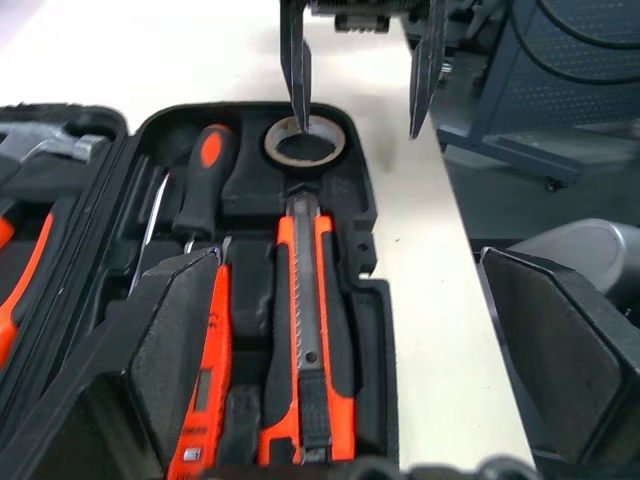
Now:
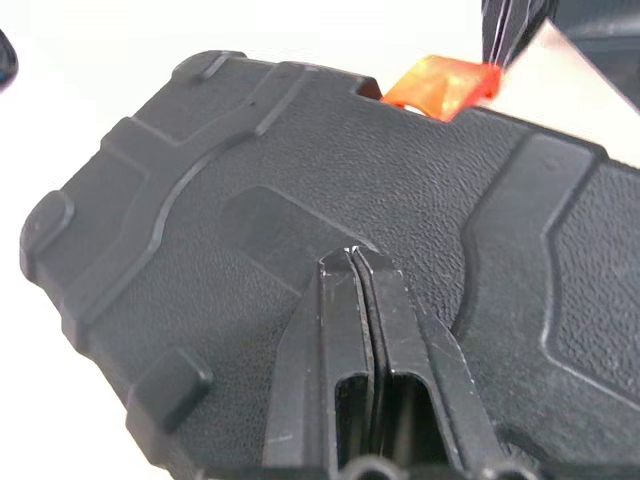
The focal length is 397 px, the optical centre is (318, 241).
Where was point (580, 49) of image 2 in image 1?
[434, 139]
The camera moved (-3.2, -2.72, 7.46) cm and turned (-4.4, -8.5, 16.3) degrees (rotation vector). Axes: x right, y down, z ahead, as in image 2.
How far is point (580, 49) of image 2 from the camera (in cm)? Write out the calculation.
Match in image 1: (434, 139)
Lens distortion: small
Corrected for the turn = (434, 139) rotated by (4.4, 8.5, -16.3) degrees = (463, 60)
Parallax in x = 463 - 580 = -117 px
Pixels from centre = 463 - 318 = 145 px
Depth = (focal length × move right - pixels from centre × move ahead) / parallax = (397 × (-3.2) - 145 × 7.46) / (-117) = (-1270.4 - 1081.7) / (-117) = -2352.1 / (-117) = 20.1 cm
